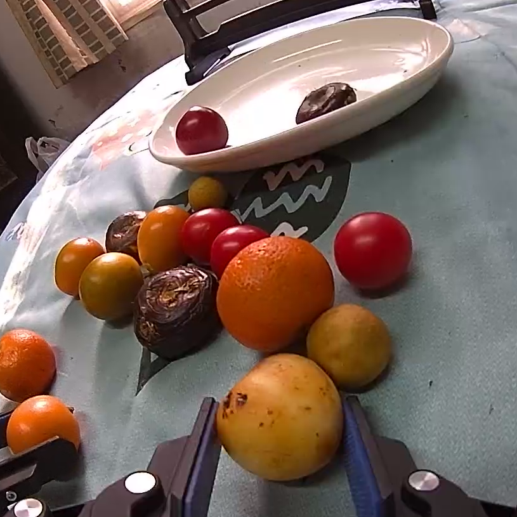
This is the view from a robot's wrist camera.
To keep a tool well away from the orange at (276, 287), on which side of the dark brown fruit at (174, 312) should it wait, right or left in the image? left
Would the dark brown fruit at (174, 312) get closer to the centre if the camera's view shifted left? yes
